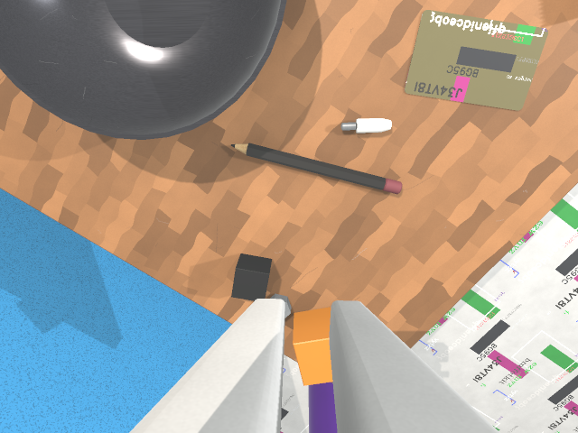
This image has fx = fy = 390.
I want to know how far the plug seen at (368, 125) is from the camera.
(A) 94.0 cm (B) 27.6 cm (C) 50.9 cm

B

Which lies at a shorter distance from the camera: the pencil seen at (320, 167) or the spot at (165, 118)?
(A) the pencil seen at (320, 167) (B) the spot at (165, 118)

B

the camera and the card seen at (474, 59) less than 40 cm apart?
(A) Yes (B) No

A

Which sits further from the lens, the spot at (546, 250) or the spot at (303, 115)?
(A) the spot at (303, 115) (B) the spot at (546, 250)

B

